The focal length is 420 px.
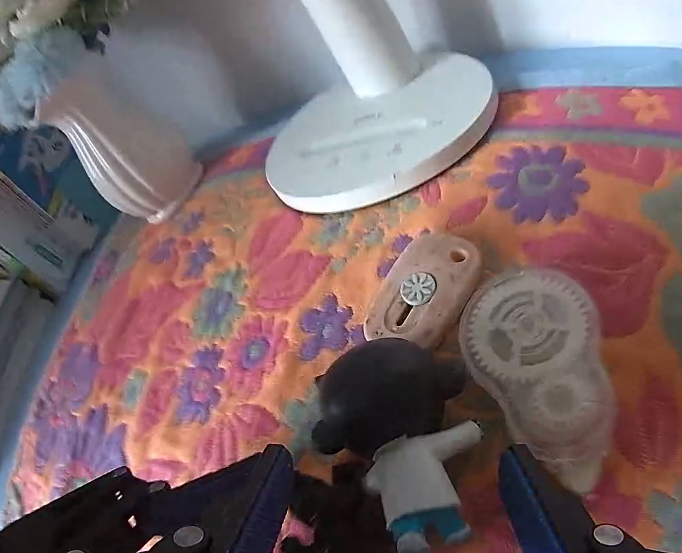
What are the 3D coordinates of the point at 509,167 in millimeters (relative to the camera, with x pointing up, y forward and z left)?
(57, 191, -81)

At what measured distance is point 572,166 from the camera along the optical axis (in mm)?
172

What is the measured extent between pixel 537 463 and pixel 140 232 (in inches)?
15.24

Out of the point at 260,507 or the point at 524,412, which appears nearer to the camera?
the point at 260,507

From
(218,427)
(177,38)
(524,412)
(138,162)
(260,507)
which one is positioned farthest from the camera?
(177,38)

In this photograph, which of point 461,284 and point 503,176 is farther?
point 503,176

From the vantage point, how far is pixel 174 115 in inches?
17.91

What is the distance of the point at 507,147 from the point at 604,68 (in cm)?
10.3

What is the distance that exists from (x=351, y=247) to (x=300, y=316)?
43mm

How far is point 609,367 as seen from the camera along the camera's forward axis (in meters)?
0.11

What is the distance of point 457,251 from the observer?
0.16 m

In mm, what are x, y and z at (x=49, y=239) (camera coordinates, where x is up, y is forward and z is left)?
(66, 458, 388)

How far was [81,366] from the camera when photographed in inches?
11.41

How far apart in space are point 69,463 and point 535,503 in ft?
0.97

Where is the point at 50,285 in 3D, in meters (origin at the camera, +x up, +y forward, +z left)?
(0.006, 0.459, 0.387)

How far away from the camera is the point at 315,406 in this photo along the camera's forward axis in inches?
6.42

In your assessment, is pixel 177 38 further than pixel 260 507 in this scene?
Yes

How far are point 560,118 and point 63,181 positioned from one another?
0.54 metres

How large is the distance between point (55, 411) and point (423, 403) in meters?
0.32

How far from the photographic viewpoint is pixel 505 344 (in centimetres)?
12.6

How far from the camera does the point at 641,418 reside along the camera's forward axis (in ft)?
0.33

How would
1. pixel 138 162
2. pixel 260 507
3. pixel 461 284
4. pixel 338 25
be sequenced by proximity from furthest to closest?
pixel 138 162, pixel 338 25, pixel 461 284, pixel 260 507

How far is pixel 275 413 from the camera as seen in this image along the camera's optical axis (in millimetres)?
171
